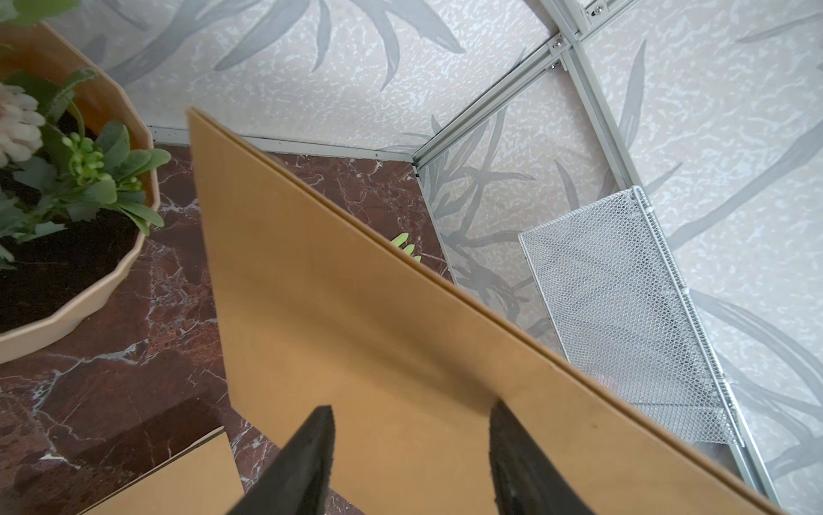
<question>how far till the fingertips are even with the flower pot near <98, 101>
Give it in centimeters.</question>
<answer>14.7 centimeters.</answer>
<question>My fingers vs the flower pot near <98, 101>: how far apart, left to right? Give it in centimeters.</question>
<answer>Left by 20.2 centimeters.</answer>
